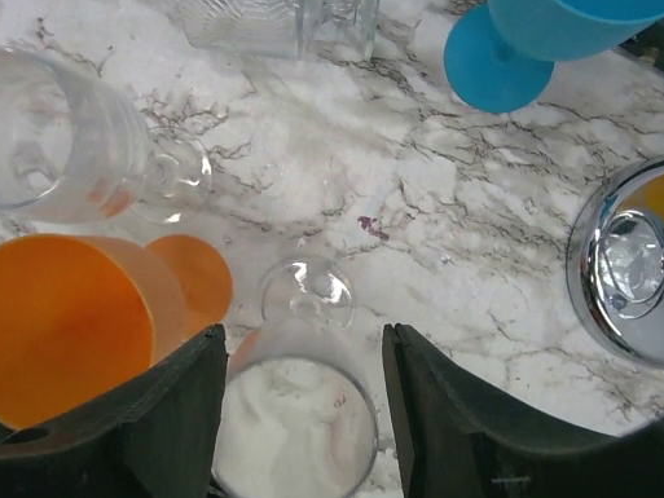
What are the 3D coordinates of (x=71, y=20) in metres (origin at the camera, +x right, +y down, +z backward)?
(-0.182, -0.160, -0.357)

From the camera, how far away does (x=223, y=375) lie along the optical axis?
0.140m

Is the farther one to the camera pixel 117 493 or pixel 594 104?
pixel 594 104

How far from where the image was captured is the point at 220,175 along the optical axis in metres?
0.359

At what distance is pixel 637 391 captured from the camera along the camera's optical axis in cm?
35.9

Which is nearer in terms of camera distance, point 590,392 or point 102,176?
point 102,176

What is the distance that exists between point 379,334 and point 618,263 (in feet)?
0.548

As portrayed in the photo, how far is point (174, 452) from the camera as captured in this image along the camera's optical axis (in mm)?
95

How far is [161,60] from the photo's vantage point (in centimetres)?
35.7

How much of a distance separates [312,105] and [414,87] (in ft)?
0.235

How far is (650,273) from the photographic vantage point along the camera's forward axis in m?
0.337

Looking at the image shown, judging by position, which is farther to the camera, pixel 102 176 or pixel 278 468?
pixel 102 176

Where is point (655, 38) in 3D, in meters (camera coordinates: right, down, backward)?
(0.202, -0.131, -0.320)

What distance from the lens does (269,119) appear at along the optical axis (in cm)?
35.7

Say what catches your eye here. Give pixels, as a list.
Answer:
- clear wine glass [295, 439]
- orange glass [52, 333]

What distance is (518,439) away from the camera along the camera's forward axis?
0.067 m

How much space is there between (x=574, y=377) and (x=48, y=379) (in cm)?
33.3

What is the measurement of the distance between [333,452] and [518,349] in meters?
0.248
